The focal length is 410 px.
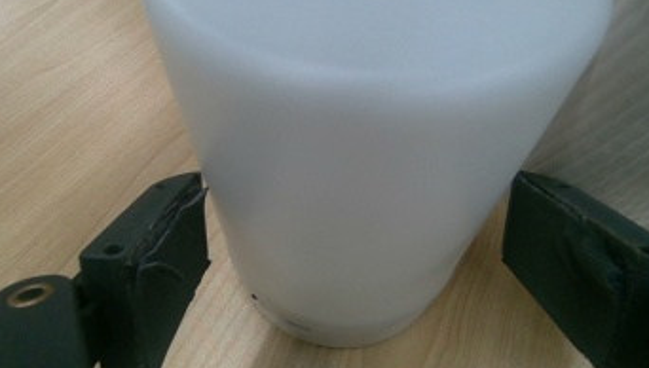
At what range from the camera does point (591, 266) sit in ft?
0.243

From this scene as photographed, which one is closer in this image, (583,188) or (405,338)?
(583,188)

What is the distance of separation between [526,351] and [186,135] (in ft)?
0.559

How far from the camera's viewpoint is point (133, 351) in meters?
0.070

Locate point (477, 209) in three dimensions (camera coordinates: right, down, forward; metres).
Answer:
(0.027, 0.005, 0.074)

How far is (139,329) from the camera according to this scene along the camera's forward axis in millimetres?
68

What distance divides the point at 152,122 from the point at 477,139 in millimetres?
179

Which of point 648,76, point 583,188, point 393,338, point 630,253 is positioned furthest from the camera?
point 393,338

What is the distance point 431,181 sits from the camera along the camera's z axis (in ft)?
0.237

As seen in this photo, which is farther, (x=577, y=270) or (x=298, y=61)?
(x=577, y=270)

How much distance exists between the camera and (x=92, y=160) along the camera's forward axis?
0.619 ft

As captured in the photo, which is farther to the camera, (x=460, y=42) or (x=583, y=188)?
(x=583, y=188)

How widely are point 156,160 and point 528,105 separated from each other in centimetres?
16.8

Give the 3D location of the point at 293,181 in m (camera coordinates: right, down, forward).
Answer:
(-0.006, -0.001, 0.074)

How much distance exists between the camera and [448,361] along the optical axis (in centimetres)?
14.7

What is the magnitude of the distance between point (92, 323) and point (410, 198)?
0.189 feet

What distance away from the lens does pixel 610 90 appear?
98mm

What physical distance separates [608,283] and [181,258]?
0.078m

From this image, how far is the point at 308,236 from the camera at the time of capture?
0.290 feet

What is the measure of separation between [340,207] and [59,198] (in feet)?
0.511

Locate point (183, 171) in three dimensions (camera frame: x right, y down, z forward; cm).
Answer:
(-6.6, -0.6, 18.8)

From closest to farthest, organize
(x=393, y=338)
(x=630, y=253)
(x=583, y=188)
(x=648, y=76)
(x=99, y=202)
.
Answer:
(x=630, y=253), (x=648, y=76), (x=583, y=188), (x=393, y=338), (x=99, y=202)

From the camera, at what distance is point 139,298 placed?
0.068 m
